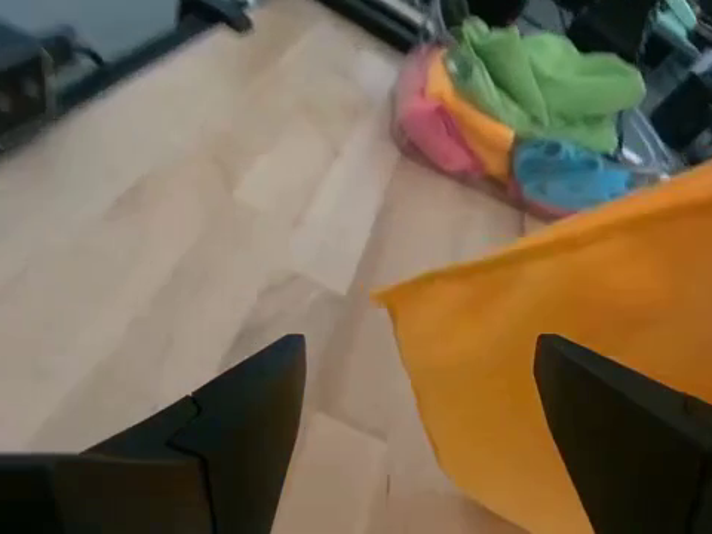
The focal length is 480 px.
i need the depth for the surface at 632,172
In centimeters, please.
45.4 cm
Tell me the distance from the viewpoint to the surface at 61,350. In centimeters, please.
21.0 cm
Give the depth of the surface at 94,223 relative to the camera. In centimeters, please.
25.6 cm
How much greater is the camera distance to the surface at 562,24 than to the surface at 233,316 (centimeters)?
28.5 cm
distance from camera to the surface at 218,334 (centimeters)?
24.5 cm
